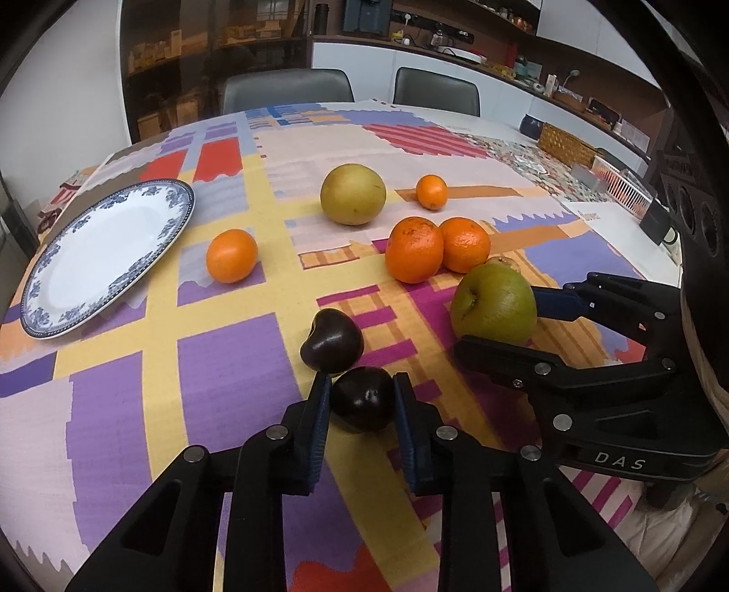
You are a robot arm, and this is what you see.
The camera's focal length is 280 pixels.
The 3D distance between the spot at pixel <549, 394> and the spot at pixel <275, 320> comes to 13.8 centimetres.
Depth comparison of the spot at pixel <329, 161> and the spot at pixel <446, 376>: the farther is the spot at pixel <329, 161>.
A straight line from the spot at pixel <446, 376> to the spot at pixel <223, 206> would be 22.7 centimetres long.
